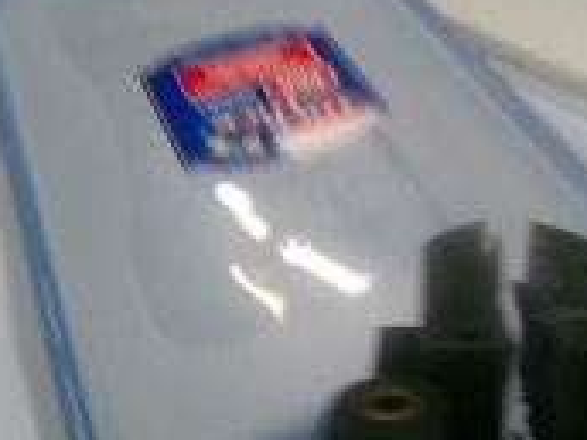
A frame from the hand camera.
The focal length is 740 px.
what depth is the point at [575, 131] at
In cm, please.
The camera is 27.9 cm from the point at [575, 131].

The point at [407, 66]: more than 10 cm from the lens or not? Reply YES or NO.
YES

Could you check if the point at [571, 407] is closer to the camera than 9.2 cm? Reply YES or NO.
YES

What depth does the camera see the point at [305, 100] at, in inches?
It's roughly 7.4 in from the lens.

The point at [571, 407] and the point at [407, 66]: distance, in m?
The distance is about 0.138 m.

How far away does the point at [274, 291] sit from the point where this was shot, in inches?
5.4 in or so.

